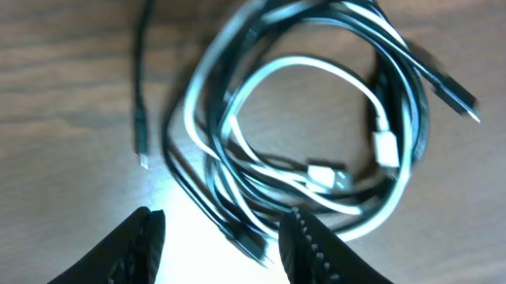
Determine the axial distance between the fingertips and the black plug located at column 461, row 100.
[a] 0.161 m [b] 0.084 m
b
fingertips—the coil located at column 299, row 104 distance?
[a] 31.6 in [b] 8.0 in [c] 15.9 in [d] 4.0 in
d
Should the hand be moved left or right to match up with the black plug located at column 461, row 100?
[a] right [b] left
a
